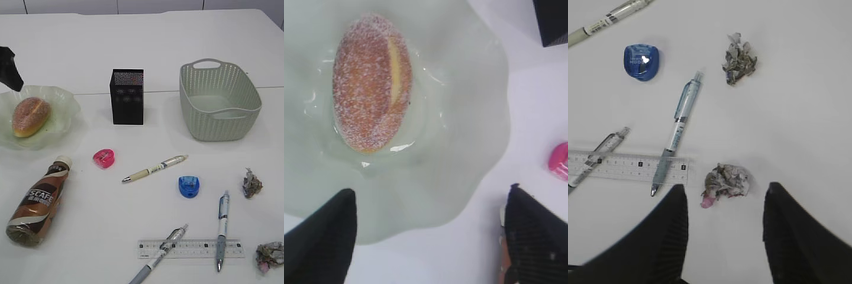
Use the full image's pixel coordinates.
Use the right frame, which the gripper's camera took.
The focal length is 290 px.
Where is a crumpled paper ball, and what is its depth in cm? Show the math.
Position in the image: (726, 179)
Edges: (704, 185), (749, 187)
Apparent size = √((749 - 704)² + (187 - 185)²) = 45 px
True size ≈ 4.8 cm
Distance from the camera = focal length × true size / apparent size = 290 × 4.8 / 45 = 30.9 cm
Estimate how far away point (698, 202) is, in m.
0.322
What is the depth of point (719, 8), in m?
0.333
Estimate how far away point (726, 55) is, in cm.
31.0
